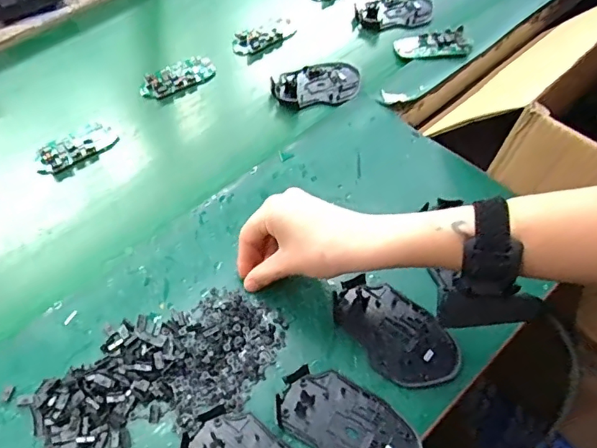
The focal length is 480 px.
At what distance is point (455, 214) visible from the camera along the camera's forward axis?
0.371 metres

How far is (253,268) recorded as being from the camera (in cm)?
42.4

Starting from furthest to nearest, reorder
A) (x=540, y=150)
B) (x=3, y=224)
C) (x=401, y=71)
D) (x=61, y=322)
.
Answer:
1. (x=401, y=71)
2. (x=540, y=150)
3. (x=3, y=224)
4. (x=61, y=322)

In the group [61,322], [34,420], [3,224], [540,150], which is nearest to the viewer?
[34,420]

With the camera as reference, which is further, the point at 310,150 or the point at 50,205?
the point at 310,150

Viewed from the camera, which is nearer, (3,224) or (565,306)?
(3,224)

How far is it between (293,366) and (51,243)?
0.881 feet

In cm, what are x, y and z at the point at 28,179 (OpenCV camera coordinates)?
(-30.0, -4.9, 51.4)

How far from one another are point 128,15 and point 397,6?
388mm

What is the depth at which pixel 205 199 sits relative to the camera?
50.3 centimetres

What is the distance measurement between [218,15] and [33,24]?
25.9cm

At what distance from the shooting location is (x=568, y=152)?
19.67 inches

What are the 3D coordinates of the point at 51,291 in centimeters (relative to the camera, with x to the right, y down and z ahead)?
(-23.0, 6.2, 42.0)

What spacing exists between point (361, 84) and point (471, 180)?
18.9cm

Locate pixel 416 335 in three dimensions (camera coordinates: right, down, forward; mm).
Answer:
(101, 100, 426)

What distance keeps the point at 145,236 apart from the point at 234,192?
10.5cm

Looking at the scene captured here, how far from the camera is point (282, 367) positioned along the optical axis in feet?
1.303

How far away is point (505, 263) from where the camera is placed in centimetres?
35.3

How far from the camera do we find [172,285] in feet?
1.426

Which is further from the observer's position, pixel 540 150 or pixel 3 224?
pixel 540 150

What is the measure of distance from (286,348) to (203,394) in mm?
82

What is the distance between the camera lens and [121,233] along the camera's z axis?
1.544 feet

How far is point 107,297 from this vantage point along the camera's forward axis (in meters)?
0.417
